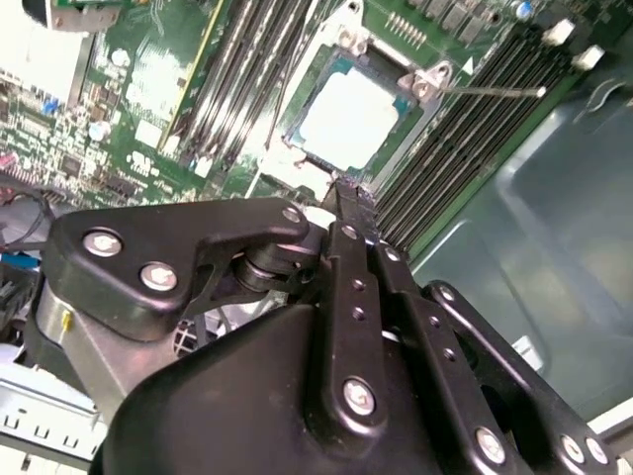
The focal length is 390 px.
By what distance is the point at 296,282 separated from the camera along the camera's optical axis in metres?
0.114

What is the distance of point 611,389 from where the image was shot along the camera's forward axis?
11.6 cm

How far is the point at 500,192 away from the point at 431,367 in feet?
0.567

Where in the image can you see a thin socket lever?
[490,91]

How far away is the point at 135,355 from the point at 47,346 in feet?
0.074

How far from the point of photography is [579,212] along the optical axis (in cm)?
16.8

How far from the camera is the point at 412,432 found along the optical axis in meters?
0.070

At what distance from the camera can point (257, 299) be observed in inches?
4.37

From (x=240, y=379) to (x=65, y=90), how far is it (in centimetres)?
21.5

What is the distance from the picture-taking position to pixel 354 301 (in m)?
0.087

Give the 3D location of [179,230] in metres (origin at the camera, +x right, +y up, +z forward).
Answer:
(-0.029, 0.001, 0.084)

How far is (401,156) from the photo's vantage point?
227mm

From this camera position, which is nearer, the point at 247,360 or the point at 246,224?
the point at 247,360

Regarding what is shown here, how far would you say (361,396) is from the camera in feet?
0.206

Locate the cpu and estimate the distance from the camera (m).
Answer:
(352, 119), 0.210 m

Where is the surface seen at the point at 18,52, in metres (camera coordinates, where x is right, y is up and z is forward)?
(-0.152, 0.094, 0.199)

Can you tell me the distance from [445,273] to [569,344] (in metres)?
0.092

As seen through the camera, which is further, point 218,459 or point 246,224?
point 246,224

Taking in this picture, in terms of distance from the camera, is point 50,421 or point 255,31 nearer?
point 255,31
